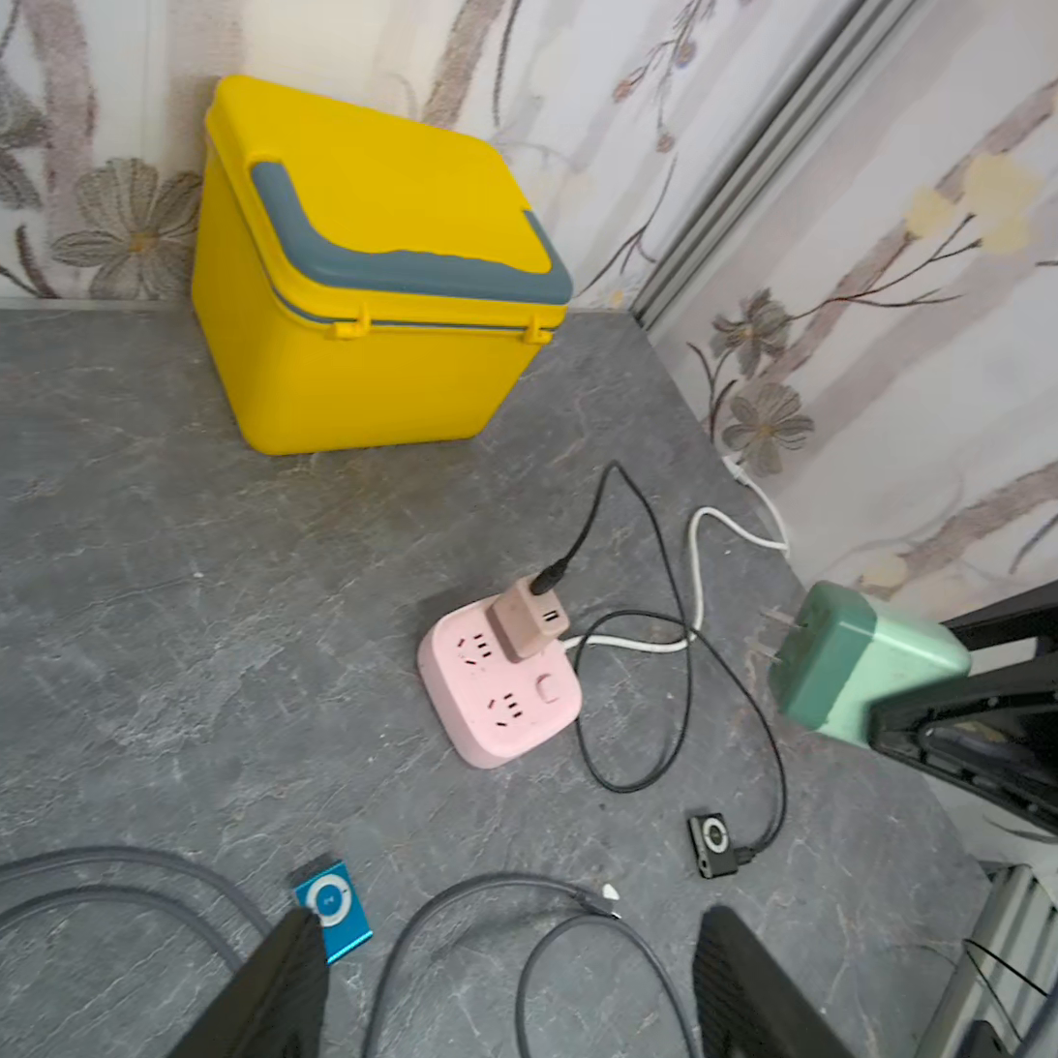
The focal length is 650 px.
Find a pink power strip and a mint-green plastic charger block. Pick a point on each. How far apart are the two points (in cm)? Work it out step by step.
Pink power strip: at (509, 704), depth ≈ 42.5 cm
Mint-green plastic charger block: at (864, 650), depth ≈ 19.4 cm
Gap in the image plane ≈ 11.8 cm
Depth gap = 42.5 − 19.4 = 23.1 cm
Straight-line distance = √(gap in the image plane² + depth gap²) = √(11.8² + 23.1²) = 25.9 cm
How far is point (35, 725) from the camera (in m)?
0.32
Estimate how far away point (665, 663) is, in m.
0.57
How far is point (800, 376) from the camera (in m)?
0.77
